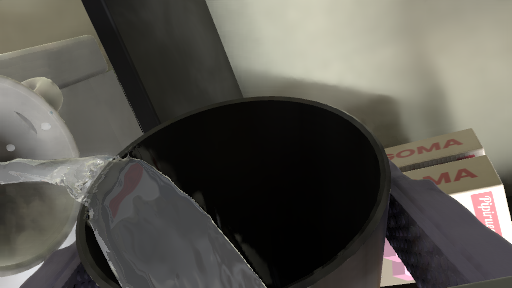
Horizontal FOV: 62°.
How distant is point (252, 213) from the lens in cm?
21.3

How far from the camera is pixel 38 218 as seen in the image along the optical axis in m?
0.196

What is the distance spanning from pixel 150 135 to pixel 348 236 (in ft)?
0.317

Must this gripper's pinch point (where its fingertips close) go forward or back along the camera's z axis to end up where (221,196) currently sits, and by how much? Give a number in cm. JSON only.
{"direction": "forward", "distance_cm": 2.1}

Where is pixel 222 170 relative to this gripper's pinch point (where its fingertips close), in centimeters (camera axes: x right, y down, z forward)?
(-1.2, -1.4, 1.5)

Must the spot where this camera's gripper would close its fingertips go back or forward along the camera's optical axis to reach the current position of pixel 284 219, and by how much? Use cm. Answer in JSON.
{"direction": "forward", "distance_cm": 3.0}

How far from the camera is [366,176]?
0.503ft

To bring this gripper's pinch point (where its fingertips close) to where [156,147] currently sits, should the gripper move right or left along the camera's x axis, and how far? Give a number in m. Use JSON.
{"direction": "left", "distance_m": 0.038}

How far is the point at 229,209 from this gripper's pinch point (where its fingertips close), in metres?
0.028

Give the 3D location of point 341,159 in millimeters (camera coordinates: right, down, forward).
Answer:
(34, 6, 170)

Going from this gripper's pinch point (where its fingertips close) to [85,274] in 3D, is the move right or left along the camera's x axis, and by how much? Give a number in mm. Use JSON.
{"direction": "left", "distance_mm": 50}

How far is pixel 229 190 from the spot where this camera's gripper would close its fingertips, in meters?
0.023

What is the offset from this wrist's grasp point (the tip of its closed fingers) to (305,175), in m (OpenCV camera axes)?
(0.027, -0.012, 0.009)

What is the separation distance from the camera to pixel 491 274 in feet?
0.287

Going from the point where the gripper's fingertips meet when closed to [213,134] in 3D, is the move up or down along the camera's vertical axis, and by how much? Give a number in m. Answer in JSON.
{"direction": "up", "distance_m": 0.031}

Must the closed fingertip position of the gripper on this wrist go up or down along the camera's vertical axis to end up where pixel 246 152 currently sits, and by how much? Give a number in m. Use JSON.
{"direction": "up", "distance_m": 0.023}

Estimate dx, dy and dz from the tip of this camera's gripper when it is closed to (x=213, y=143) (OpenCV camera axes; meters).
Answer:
(-0.015, -0.027, 0.007)

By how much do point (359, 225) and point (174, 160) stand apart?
83 mm

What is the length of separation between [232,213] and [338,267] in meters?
0.111

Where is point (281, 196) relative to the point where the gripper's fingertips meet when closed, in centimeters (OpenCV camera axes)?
(1.7, -0.1, 2.2)
